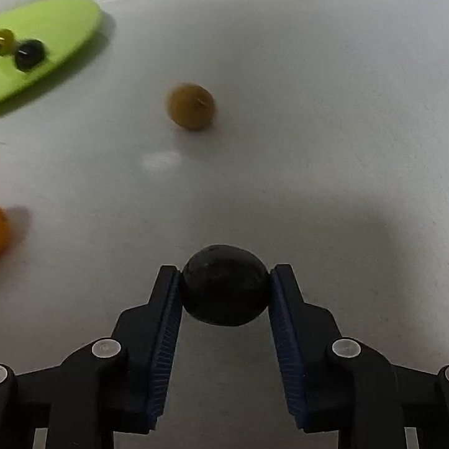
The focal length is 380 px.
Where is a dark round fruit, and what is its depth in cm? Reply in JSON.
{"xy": [224, 293], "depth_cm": 10.4}
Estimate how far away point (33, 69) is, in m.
0.280
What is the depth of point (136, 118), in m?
0.235
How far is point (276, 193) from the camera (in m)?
0.184
